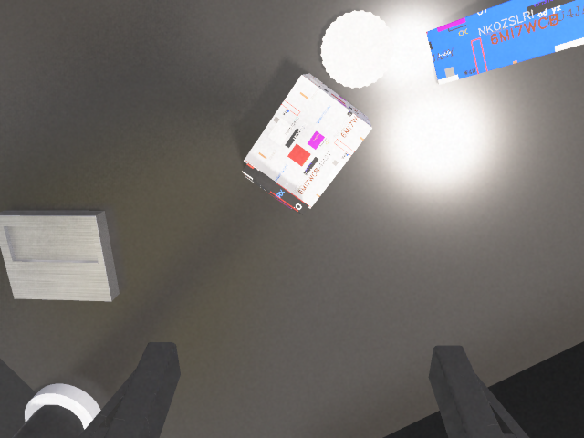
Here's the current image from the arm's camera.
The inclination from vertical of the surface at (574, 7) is 59°.
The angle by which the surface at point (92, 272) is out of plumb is 90°.
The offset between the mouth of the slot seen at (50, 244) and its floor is 0.2 in.
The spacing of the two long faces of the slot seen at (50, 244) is 1.5 in.
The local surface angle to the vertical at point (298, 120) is 90°.
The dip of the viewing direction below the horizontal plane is 70°.
